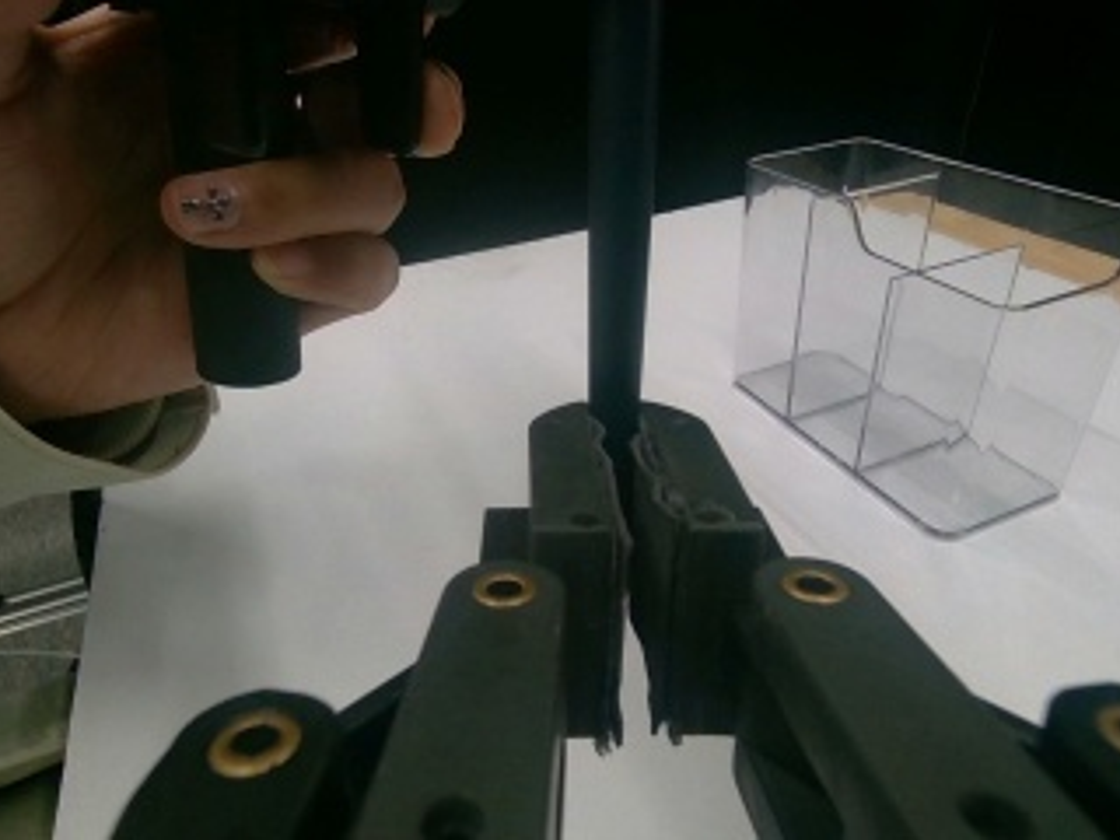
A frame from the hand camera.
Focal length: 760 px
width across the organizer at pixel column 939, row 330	13.1 centimetres
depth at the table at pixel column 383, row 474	31.2 centimetres
